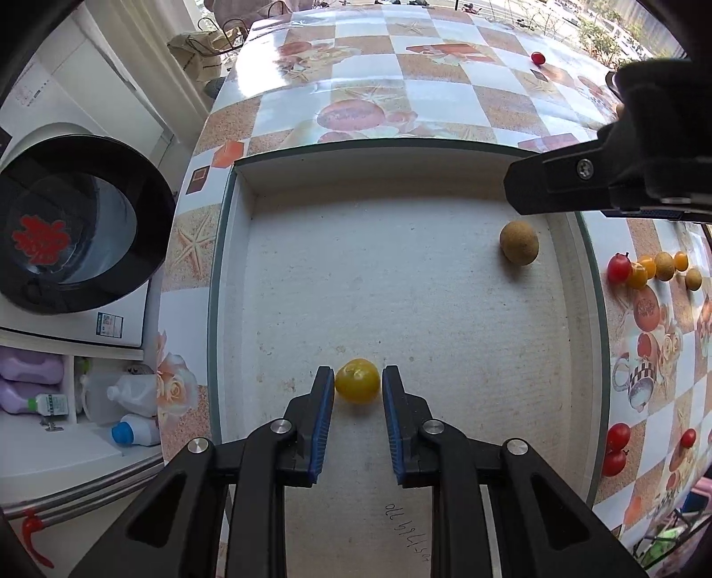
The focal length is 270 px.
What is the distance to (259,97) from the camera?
0.20 metres

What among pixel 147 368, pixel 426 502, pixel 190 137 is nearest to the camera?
pixel 426 502

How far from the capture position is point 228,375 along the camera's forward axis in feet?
0.43

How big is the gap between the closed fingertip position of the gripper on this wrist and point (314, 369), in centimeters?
2.8

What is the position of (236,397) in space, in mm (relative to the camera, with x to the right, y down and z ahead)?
(-67, 51, 134)

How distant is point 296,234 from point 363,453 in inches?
5.24

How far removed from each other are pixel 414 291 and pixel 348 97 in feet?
0.59

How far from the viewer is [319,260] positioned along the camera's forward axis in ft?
0.51

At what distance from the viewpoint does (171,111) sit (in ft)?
2.05

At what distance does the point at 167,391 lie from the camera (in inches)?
5.95

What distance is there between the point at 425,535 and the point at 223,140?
0.33m

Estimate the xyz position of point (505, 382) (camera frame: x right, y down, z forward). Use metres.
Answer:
(0.083, 0.045, 0.136)

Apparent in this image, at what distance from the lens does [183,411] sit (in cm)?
14.8

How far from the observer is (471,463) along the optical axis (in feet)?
0.20

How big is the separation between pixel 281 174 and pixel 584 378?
0.761 feet

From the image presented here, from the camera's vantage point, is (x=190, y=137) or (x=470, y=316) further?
(x=190, y=137)

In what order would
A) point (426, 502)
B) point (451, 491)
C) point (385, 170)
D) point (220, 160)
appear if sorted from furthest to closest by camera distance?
point (220, 160), point (385, 170), point (426, 502), point (451, 491)

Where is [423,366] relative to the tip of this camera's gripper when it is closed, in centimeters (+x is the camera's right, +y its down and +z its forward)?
(3.5, -0.1, 1.0)

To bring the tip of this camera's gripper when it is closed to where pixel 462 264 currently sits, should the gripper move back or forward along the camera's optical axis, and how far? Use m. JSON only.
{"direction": "forward", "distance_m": 0.020}

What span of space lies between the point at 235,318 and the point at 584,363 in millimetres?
213

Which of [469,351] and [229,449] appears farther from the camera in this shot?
[469,351]

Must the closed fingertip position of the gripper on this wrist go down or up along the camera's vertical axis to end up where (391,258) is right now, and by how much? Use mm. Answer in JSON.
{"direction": "up", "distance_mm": 60}

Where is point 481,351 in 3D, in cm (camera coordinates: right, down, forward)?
(6.8, 2.7, 14.0)

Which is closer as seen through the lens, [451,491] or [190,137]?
[451,491]

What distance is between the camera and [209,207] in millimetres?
173

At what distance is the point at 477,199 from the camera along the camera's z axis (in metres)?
0.16

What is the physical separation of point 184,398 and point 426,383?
0.505 ft
